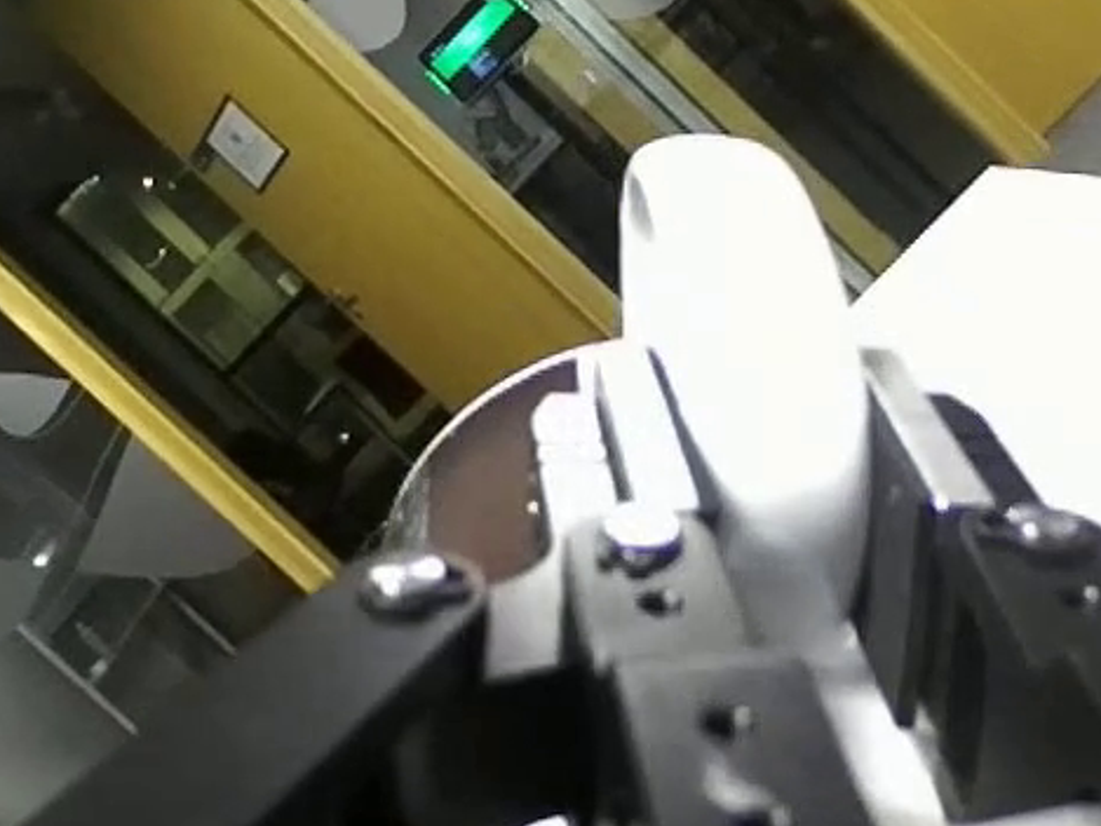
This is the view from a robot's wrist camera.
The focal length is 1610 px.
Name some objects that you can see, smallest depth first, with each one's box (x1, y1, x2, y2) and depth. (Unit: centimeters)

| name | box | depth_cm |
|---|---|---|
| white chair | [75, 434, 246, 580] | 415.2 |
| white paper sign | [204, 99, 286, 190] | 445.2 |

